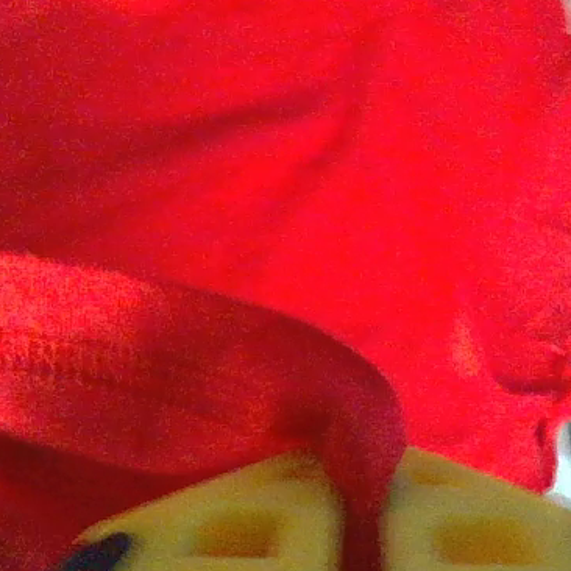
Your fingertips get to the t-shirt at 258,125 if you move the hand 3.4 cm left, 2.0 cm up and 12.2 cm forward.
